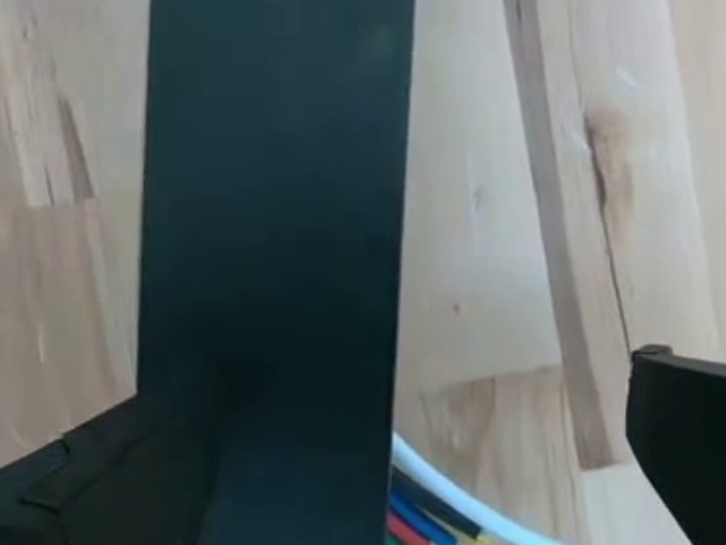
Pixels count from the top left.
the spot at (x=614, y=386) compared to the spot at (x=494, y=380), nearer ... The spot at (x=614, y=386).
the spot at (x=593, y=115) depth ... 17.2 cm.
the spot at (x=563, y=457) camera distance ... 17.6 cm.
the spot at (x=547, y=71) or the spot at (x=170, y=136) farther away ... The spot at (x=547, y=71).
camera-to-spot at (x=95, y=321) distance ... 17.1 cm.
